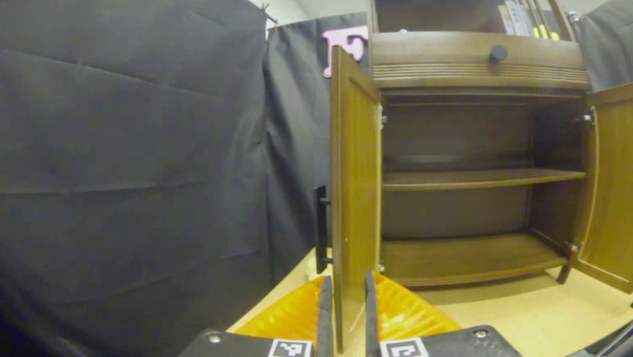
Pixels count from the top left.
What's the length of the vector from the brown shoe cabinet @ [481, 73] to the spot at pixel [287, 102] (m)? 1.099 m
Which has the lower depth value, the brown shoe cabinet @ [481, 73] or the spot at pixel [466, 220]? The brown shoe cabinet @ [481, 73]
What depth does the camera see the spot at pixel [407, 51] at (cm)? 51.8 cm
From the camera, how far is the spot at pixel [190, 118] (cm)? 108.3 cm
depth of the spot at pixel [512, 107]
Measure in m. 0.745 m
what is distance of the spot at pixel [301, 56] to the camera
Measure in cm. 139.9 cm
